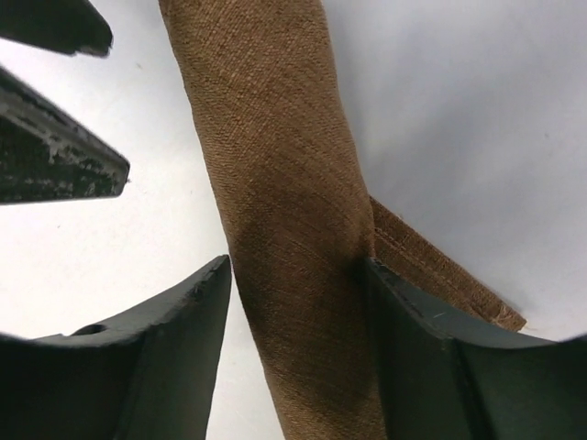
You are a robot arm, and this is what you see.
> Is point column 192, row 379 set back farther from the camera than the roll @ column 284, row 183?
no
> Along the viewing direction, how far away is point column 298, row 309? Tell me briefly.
The depth of point column 298, row 309 is 13.4 cm.
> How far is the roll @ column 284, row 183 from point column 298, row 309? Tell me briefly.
The distance of the roll @ column 284, row 183 from point column 298, row 309 is about 4.7 cm.
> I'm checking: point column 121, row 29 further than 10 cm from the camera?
yes
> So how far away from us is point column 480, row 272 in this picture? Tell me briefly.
Relative to the camera, point column 480, row 272 sits at a depth of 15.8 cm.
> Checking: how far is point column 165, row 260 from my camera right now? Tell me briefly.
Relative to the camera, point column 165, row 260 sits at a depth of 18.4 cm.
